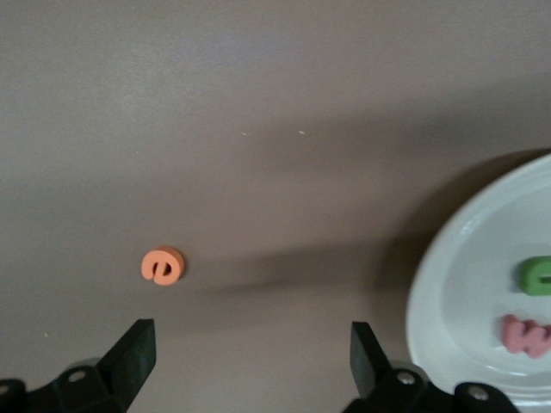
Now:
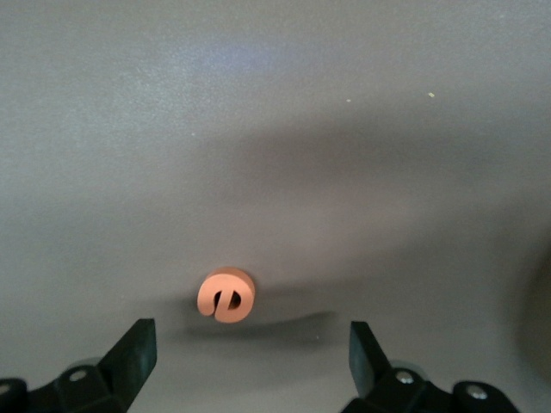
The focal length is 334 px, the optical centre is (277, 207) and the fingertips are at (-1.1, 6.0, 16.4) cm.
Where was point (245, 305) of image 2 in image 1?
[174, 273]
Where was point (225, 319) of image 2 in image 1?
[160, 282]
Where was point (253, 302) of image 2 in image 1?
[180, 271]
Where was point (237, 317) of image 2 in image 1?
[169, 281]
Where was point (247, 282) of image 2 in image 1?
[176, 257]
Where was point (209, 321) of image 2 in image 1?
[149, 282]
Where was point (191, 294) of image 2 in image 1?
[137, 262]
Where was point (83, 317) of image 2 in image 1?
[59, 278]
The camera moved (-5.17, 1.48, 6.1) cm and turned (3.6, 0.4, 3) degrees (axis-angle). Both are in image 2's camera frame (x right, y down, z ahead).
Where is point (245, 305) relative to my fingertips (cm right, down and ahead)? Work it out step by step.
In image 1: (174, 273)
Lens distortion: small
Corrected for the turn = (174, 273) rotated by (-3.6, -0.4, -3) degrees = (174, 301)
Disparity in x = 174 − 245 = -71 px
Pixels from centre = 174 − 277 = -103 px
Depth = (focal length × move right − pixels from centre × move ahead) ÷ disparity = (334 × (-5.17) − (-103) × 6.1) ÷ (-71) = (-1726.78 − (-628.3)) ÷ (-71) = -1098.48 ÷ (-71) = 15.5 cm
Right of the camera = (x − centre x) × depth ÷ focal length = (245 − 277) × 15.5 ÷ 334 = -1.5 cm
Down from the camera = (y − centre y) × depth ÷ focal length = (305 − 207) × 15.5 ÷ 334 = 4.5 cm
Offset = (right, down, depth) − fingertips = (-1.5, 4.5, 15.5) − (-1.1, 6.0, 16.4) = (-0.4, -1.5, -0.9) cm
Is that point where the fingertips would close? maybe
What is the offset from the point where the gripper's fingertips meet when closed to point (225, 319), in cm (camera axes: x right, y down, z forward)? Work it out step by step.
In image 1: (160, 282)
Lens distortion: small
Corrected for the turn = (160, 282) rotated by (-3.6, -0.4, -3) degrees = (160, 311)
Disparity in x = 160 − 225 = -65 px
Pixels from centre = 160 − 277 = -117 px
Depth = (focal length × move right − pixels from centre × move ahead) ÷ disparity = (334 × (-5.17) − (-117) × 6.1) ÷ (-65) = (-1726.78 − (-713.7)) ÷ (-65) = -1013.08 ÷ (-65) = 15.6 cm
Right of the camera = (x − centre x) × depth ÷ focal length = (225 − 277) × 15.6 ÷ 334 = -2.4 cm
Down from the camera = (y − centre y) × depth ÷ focal length = (319 − 207) × 15.6 ÷ 334 = 5.2 cm
Offset = (right, down, depth) − fingertips = (-2.4, 5.2, 15.6) − (-1.1, 6.0, 16.4) = (-1.3, -0.8, -0.8) cm
Is that point where the fingertips would close? yes
